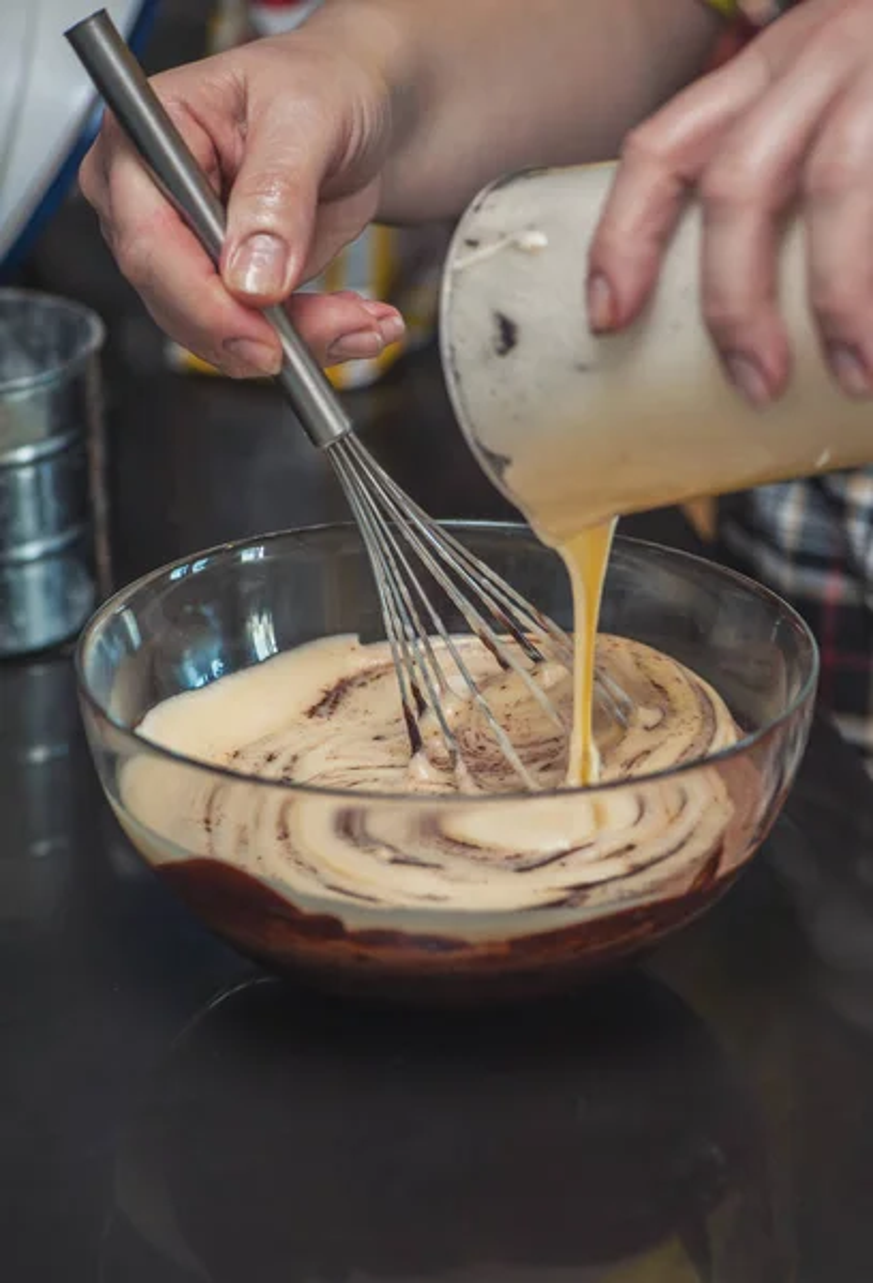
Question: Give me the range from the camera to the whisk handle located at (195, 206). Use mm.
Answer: 776

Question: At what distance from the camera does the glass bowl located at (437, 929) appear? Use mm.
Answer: 673

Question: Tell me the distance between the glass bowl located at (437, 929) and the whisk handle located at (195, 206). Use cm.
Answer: 23.2

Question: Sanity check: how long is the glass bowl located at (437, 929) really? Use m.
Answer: 0.178

